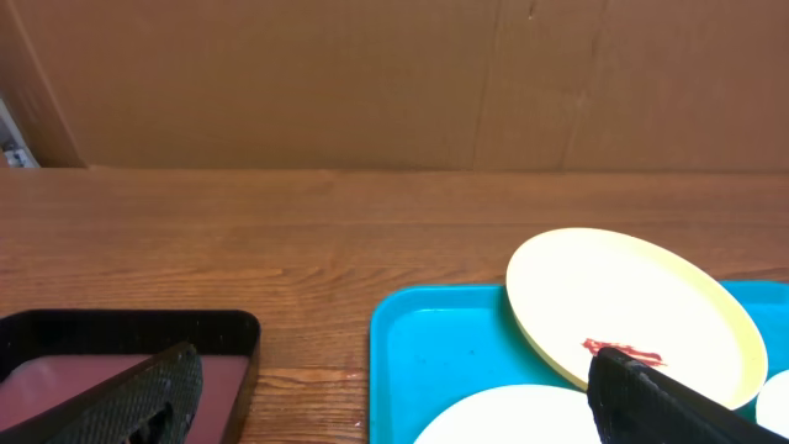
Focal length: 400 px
Q: Suppose the image is mirrored across its vertical midline. Is the yellow-green plate @ x=618, y=302 then left or right of centre?
A: left
Q: Which vertical edge of the frame is the closest one to the yellow-green plate @ x=618, y=302, left or right?
A: right
